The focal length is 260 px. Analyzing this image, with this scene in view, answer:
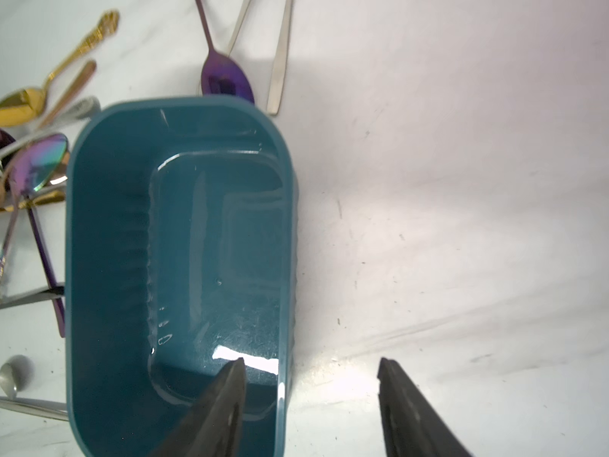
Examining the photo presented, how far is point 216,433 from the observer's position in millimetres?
62

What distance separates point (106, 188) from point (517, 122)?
12.09 inches

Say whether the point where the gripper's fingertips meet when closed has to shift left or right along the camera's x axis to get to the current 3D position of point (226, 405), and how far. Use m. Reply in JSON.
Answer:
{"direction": "left", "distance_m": 0.024}

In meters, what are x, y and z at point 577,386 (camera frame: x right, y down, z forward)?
(0.190, 0.102, 0.172)

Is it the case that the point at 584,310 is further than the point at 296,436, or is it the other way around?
the point at 296,436

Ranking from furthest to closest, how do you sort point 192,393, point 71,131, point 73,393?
point 71,131, point 192,393, point 73,393

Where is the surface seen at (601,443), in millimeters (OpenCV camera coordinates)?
(204, 137, 169)

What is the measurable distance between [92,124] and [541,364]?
0.352 m

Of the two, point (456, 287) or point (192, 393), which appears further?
point (192, 393)

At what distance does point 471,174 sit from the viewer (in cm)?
18.4

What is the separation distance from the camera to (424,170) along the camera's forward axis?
191 mm

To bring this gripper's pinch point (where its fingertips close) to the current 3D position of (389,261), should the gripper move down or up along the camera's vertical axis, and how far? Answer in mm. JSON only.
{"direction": "up", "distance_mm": 26}

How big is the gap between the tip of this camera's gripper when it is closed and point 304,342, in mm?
127

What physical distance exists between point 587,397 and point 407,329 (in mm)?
123

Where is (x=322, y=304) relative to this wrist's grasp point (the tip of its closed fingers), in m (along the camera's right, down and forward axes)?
(0.012, 0.008, 0.117)

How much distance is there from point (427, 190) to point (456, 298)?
7.9 centimetres

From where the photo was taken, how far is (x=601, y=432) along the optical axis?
0.169m

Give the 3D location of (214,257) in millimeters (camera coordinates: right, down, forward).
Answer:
(-79, 24, 228)

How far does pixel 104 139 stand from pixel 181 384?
204 mm

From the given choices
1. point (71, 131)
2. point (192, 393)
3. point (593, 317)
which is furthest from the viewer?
point (71, 131)

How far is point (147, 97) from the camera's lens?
0.806 ft

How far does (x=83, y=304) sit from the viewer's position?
0.197 metres

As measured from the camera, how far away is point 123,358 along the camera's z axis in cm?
22.9

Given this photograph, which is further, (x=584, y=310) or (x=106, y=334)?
(x=106, y=334)

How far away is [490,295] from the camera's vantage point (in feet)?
0.600

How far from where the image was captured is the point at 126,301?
226 mm

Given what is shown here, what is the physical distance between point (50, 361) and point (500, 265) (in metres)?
0.443
